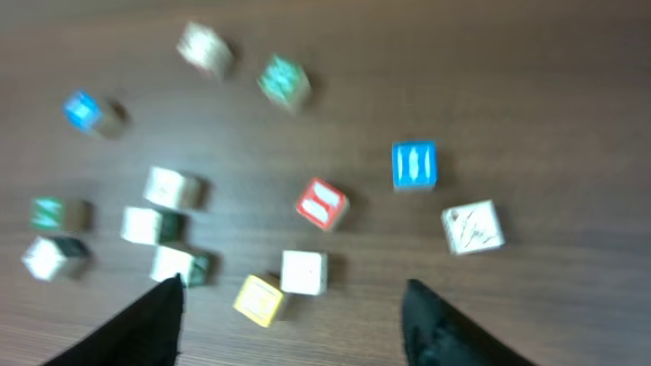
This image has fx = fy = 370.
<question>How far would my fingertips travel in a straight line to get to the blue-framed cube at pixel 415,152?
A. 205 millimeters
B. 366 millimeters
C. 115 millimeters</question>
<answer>A</answer>
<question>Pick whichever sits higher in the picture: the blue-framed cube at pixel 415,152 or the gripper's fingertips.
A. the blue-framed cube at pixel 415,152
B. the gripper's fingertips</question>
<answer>A</answer>
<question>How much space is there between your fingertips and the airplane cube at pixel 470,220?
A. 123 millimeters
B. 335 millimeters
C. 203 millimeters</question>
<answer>C</answer>
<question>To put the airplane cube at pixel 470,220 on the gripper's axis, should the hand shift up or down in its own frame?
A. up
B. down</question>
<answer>B</answer>
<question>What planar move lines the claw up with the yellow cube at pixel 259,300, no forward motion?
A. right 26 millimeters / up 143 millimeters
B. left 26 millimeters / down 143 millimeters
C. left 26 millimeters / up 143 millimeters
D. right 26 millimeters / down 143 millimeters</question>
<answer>B</answer>
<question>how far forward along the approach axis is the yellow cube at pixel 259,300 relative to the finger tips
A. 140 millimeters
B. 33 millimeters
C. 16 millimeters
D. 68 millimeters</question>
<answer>A</answer>
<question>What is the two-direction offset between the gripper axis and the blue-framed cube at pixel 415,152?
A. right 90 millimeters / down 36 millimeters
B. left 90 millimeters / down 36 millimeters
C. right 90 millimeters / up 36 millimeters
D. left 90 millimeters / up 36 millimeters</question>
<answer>A</answer>
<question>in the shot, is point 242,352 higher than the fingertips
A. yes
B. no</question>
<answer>B</answer>
